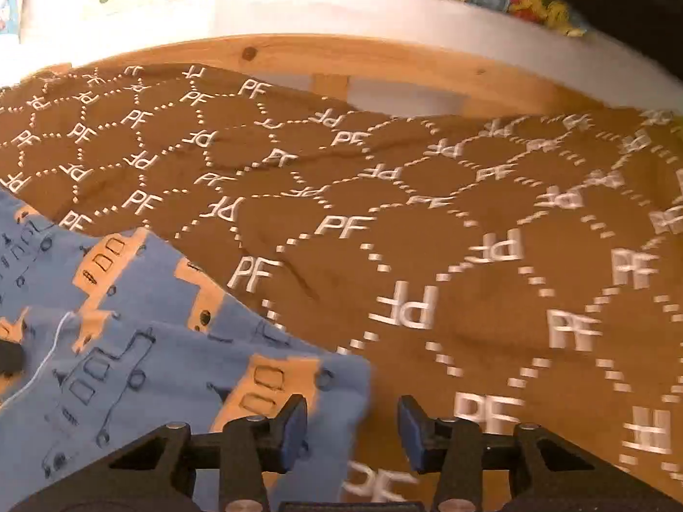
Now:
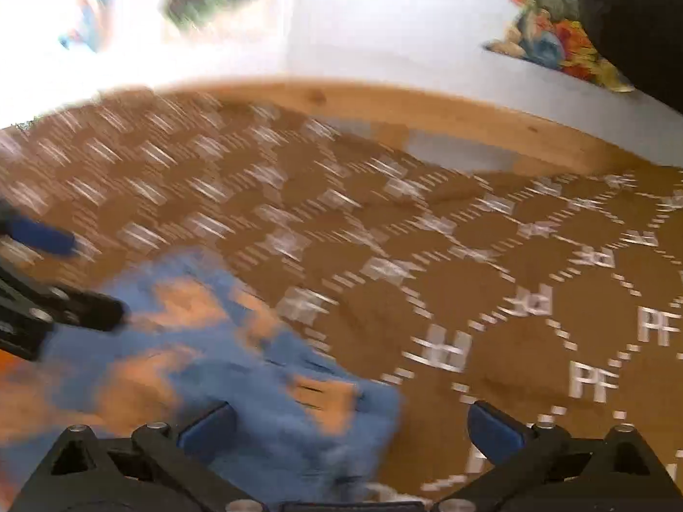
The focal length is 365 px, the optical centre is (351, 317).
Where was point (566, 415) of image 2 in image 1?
[551, 367]
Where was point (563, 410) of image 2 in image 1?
[547, 362]
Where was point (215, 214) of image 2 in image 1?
[141, 184]
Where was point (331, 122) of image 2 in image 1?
[267, 78]
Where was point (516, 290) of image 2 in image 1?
[483, 237]
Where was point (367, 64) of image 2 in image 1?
[301, 16]
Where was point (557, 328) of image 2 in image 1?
[530, 274]
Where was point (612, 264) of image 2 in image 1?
[580, 203]
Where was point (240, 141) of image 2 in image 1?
[165, 106]
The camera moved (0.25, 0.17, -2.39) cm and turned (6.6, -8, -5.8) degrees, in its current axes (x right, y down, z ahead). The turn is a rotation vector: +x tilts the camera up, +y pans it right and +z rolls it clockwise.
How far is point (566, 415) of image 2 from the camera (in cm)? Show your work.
Match in image 1: (551, 367)
Lens distortion: too large to triangulate
Estimated depth: about 17.1 cm
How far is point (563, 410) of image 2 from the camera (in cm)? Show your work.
Match in image 1: (547, 362)
Lens distortion: too large to triangulate
Estimated depth: about 17.3 cm
